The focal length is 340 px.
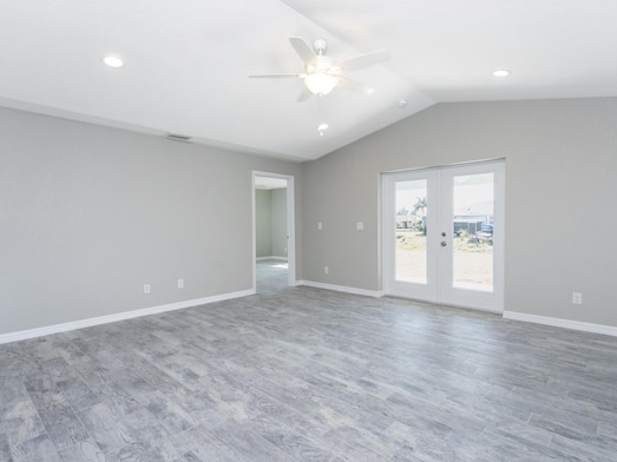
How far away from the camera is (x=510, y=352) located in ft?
10.3

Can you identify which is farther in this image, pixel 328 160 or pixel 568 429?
pixel 328 160

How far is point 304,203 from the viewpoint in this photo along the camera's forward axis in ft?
22.6

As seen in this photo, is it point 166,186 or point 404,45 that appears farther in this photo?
point 166,186

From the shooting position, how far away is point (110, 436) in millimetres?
2142

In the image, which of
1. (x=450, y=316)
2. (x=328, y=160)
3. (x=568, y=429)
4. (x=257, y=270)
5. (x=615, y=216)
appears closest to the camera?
(x=568, y=429)

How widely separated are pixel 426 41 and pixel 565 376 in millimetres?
3019

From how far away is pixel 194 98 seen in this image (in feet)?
12.8

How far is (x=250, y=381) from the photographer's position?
280 centimetres

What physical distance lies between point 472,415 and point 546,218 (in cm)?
286

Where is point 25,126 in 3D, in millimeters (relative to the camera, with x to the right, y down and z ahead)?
(-3104, -1151, 3961)

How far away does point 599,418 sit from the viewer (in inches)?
81.5

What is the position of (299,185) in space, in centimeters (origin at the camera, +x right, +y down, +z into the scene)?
(-17, -92, 688)

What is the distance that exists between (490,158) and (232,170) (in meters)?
3.97

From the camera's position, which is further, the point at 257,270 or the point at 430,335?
the point at 257,270

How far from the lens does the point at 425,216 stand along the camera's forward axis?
5226mm

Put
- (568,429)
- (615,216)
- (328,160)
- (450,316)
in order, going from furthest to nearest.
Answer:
(328,160) → (450,316) → (615,216) → (568,429)

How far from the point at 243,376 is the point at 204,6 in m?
2.91

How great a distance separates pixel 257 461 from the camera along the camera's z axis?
187 cm

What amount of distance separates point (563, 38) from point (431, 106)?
2.57m

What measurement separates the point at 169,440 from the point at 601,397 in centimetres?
296

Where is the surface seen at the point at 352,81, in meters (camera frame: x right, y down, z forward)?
(0.38, -1.28, 2.87)

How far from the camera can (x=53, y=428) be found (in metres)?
2.26
